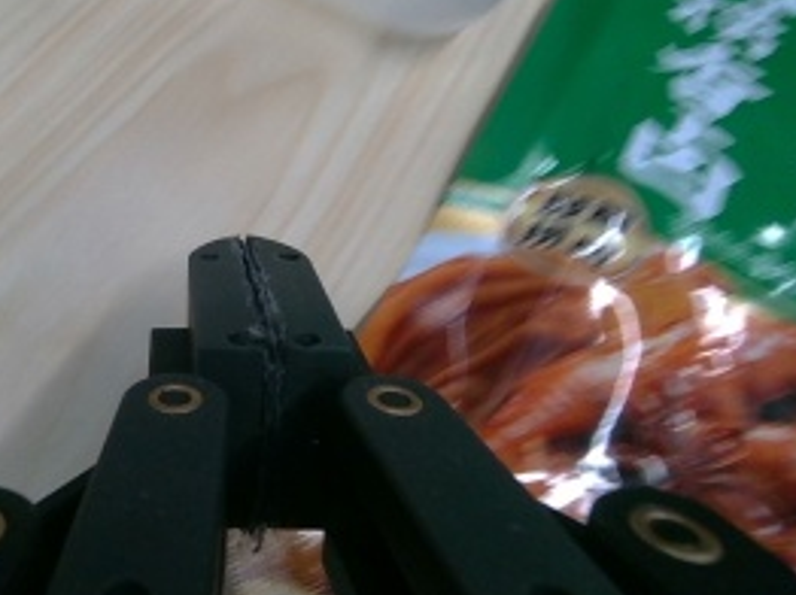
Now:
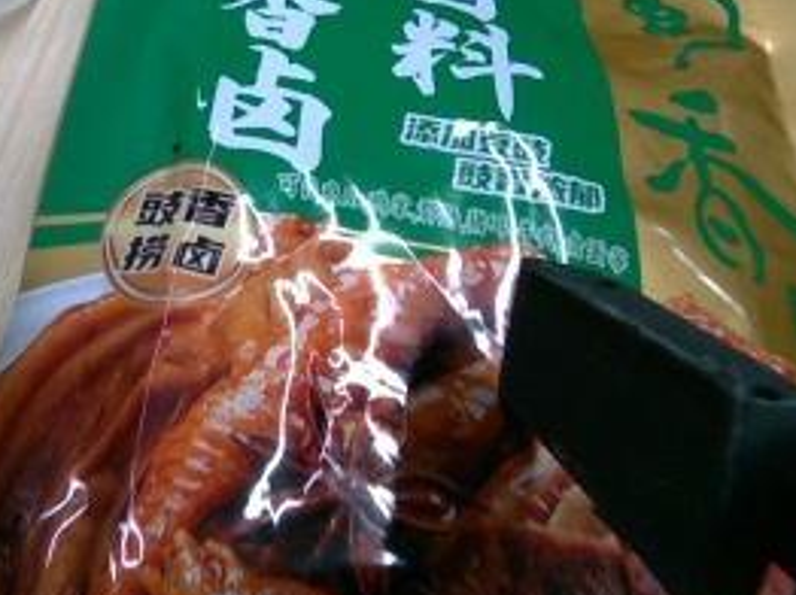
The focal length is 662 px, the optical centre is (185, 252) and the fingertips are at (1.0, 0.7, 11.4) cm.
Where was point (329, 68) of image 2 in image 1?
[751, 139]
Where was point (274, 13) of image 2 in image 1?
[703, 83]
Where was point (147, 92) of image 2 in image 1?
[571, 113]
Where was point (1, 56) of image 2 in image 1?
[429, 65]
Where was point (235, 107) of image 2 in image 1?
[650, 147]
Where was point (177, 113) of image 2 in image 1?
[595, 137]
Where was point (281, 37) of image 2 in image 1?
[707, 103]
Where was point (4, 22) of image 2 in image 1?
[436, 39]
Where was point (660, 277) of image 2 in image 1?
out of view
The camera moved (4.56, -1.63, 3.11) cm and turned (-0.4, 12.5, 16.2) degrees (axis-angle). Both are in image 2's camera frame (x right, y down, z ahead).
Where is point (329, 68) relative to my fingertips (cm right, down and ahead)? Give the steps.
Same point in image 1: (751, 139)
Lens distortion: small
Without the rotation = (751, 139) rotated by (0.4, -12.5, -16.2) degrees = (495, 35)
Parallax in x = 495 - 329 = 166 px
Pixels from centre = 495 - 185 = 310 px
Depth = (focal length * move right - pixels from centre * move ahead) / parallax = (662 * 4.56 - 310 * 3.11) / 166 = (3018.72 - 964.1) / 166 = 2054.62 / 166 = 12.4 cm
Right of the camera = (x - centre x) * depth / focal length = (329 - 185) * 12.4 / 662 = 2.7 cm
Down from the camera = (y - centre y) * depth / focal length = (68 - 252) * 12.4 / 662 = -3.4 cm
Offset = (right, down, depth) - fingertips = (2.7, -3.4, 12.4) - (1.0, 0.7, 11.4) = (1.7, -4.1, 1.0) cm
Would the fingertips close on that exact spot? no
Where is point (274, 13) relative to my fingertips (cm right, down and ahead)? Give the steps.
Same point in image 1: (703, 83)
Lens distortion: small
Without the rotation = (703, 83) rotated by (0.4, -12.5, -16.2) degrees = (447, -4)
Parallax in x = 447 - 274 = 173 px
Pixels from centre = 447 - 185 = 262 px
Depth = (focal length * move right - pixels from centre * move ahead) / parallax = (662 * 4.56 - 262 * 3.11) / 173 = (3018.72 - 814.82) / 173 = 2203.9 / 173 = 12.7 cm
Right of the camera = (x - centre x) * depth / focal length = (274 - 185) * 12.7 / 662 = 1.7 cm
Down from the camera = (y - centre y) * depth / focal length = (13 - 252) * 12.7 / 662 = -4.6 cm
Offset = (right, down, depth) - fingertips = (1.7, -4.6, 12.7) - (1.0, 0.7, 11.4) = (0.7, -5.3, 1.3) cm
Would the fingertips close on that exact spot? no
